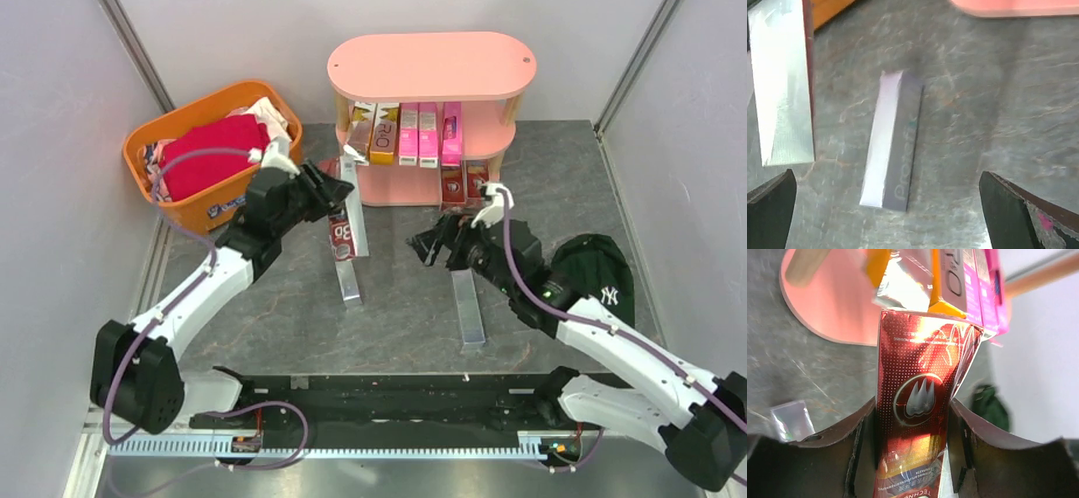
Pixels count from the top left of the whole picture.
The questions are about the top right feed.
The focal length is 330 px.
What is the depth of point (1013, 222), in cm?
11.1
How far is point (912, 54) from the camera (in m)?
0.469
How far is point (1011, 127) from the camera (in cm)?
35.3
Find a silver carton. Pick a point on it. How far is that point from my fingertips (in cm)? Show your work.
Where the fingertips would meet: at (887, 181), depth ≈ 14.9 cm
Silver carton: at (893, 139), depth ≈ 38.7 cm
Forward = object depth - fingertip depth = 38.7 - 14.9 = 23.8 cm
Right of the fingertips ≈ 0.4 cm
Down from the fingertips ≈ -1.6 cm
Total distance = √(forward² + right² + down²) = √(23.8² + 0.4² + (-1.6)²) = 23.9 cm
